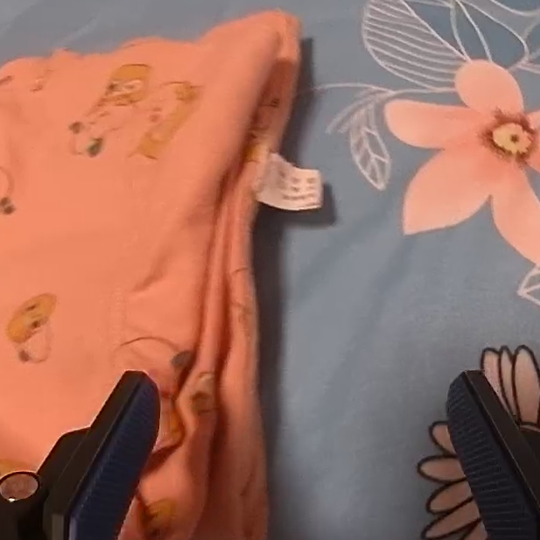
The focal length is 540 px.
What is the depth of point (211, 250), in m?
0.158
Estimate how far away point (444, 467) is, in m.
0.135
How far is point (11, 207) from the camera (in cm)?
21.5
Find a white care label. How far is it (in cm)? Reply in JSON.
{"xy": [291, 189], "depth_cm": 18.3}
